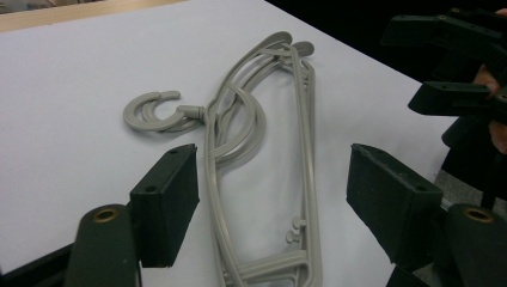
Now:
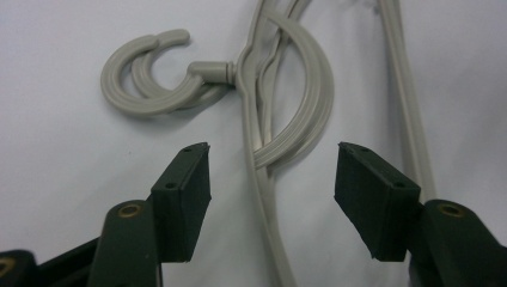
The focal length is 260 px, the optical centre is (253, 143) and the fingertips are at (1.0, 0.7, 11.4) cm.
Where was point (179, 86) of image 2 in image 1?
[170, 117]
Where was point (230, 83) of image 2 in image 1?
[200, 118]
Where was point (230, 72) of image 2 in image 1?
[201, 111]
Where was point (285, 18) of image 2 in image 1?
[239, 88]
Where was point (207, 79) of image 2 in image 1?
[187, 115]
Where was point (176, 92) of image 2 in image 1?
[167, 120]
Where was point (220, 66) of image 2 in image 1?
[195, 108]
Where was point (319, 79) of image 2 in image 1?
[253, 116]
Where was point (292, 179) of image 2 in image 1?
[233, 174]
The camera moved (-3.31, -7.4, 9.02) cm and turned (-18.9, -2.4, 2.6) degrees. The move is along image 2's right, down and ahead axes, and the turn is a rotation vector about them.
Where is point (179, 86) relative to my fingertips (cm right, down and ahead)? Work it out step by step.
Match in image 1: (170, 117)
Lens distortion: small
Corrected for the turn = (170, 117) rotated by (18.9, 2.4, -2.6) degrees = (172, 29)
Parallax in y = 29 − 86 = -57 px
Pixels from centre = 29 − 143 = -114 px
Depth = (focal length × move down − pixels from centre × move ahead) / parallax = (260 × (-7.4) − (-114) × 9.02) / (-57) = (-1924 − (-1028.28)) / (-57) = -895.72 / (-57) = 15.7 cm
Right of the camera = (x − centre x) × depth / focal length = (179 − 253) × 15.7 / 260 = -4.5 cm
Down from the camera = (y − centre y) × depth / focal length = (86 − 143) × 15.7 / 260 = -3.4 cm
From the fingertips = (right, down, depth) − fingertips = (-4.5, -3.4, 15.7) − (1.0, 0.7, 11.4) = (-5.5, -4.1, 4.3) cm
Between the fingers? no
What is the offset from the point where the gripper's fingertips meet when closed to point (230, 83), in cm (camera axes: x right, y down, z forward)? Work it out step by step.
Match in image 1: (200, 118)
Lens distortion: small
Corrected for the turn = (200, 118) rotated by (18.9, 2.4, -2.6) degrees = (204, 28)
Parallax in y = 28 − 83 = -55 px
Pixels from centre = 28 − 143 = -115 px
Depth = (focal length × move down − pixels from centre × move ahead) / parallax = (260 × (-7.4) − (-115) × 9.02) / (-55) = (-1924 − (-1037.3)) / (-55) = -886.7 / (-55) = 16.1 cm
Right of the camera = (x − centre x) × depth / focal length = (230 − 253) × 16.1 / 260 = -1.4 cm
Down from the camera = (y − centre y) × depth / focal length = (83 − 143) × 16.1 / 260 = -3.7 cm
From the fingertips = (right, down, depth) − fingertips = (-1.4, -3.7, 16.1) − (1.0, 0.7, 11.4) = (-2.4, -4.4, 4.7) cm
Between the fingers? no
